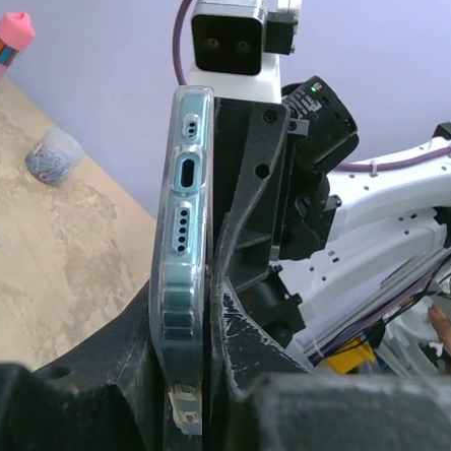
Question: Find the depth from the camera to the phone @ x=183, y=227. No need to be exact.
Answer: 10 cm

